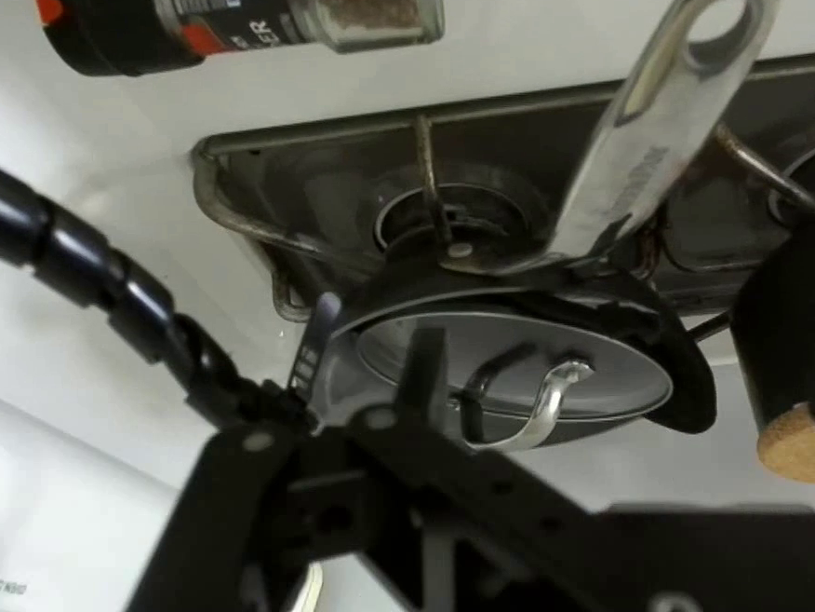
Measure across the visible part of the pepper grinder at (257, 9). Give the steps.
Real size: about 12.3 cm
Edge pixels: (37, 9), (443, 9)
Size in the image = 443 - 37 = 406 px
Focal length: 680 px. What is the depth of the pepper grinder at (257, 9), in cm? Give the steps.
Distance = focal length * real size / size in the image = 680 * 12.3 / 406 = 20.6 cm
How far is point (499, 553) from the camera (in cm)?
8.2
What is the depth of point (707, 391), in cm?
34.4
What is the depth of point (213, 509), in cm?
9.2
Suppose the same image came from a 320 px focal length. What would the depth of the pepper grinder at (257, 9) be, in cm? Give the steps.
Distance = focal length * real size / size in the image = 320 * 12.3 / 406 = 9.7 cm
